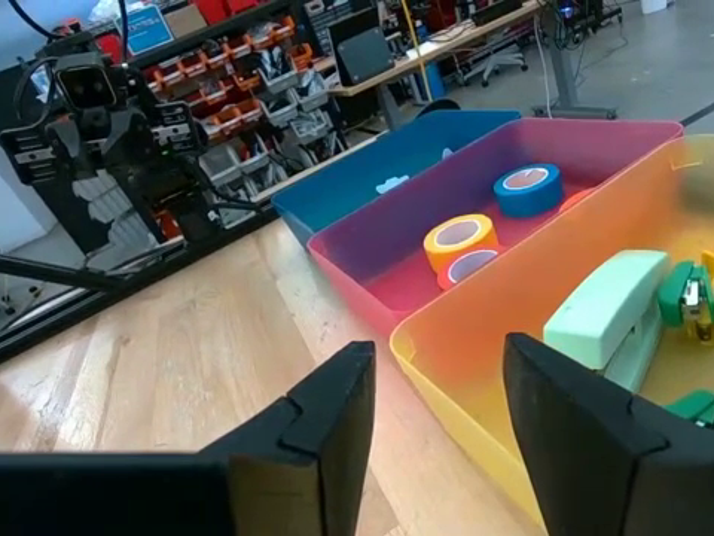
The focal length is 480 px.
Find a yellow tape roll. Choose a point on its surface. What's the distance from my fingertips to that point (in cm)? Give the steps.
Where the fingertips would meet: at (437, 352), depth ≈ 10.9 cm
Yellow tape roll: at (460, 235), depth ≈ 42.1 cm
Forward = object depth − fingertip depth = 42.1 − 10.9 = 31.2 cm
Right of the fingertips ≈ 5.0 cm
Down from the fingertips ≈ -4.8 cm
Straight-line distance = √(forward² + right² + down²) = √(31.2² + 5.0² + (-4.8)²) = 32.0 cm
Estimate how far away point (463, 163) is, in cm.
47.8
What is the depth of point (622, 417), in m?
0.066
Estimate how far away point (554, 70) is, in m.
3.097
